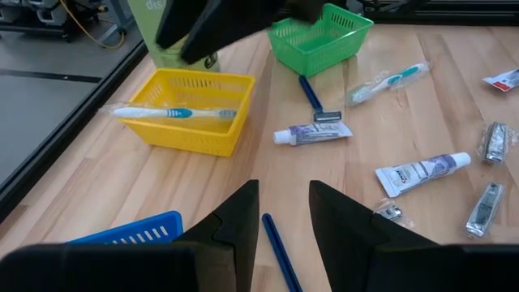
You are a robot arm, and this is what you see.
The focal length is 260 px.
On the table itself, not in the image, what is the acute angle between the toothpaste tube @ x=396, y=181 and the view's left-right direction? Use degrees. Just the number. 17
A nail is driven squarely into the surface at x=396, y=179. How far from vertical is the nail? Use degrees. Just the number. 13
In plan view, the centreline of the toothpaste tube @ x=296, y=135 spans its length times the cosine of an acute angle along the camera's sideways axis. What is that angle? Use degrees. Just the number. 13
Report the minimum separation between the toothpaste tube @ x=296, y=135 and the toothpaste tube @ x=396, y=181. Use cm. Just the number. 5.8
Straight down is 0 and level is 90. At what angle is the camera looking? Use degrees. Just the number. 41
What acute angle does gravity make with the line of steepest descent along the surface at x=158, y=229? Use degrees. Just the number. 12
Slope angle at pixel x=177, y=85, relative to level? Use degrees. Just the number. 80
